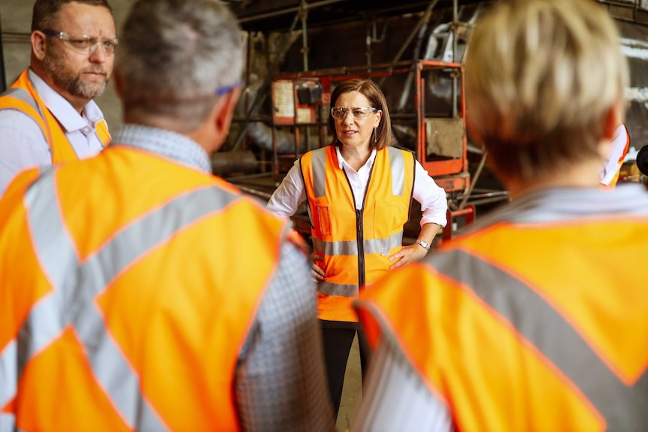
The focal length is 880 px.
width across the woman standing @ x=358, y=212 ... 56 centimeters
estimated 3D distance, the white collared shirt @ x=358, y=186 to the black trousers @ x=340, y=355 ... 54 centimeters
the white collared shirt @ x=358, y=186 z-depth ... 280 centimeters
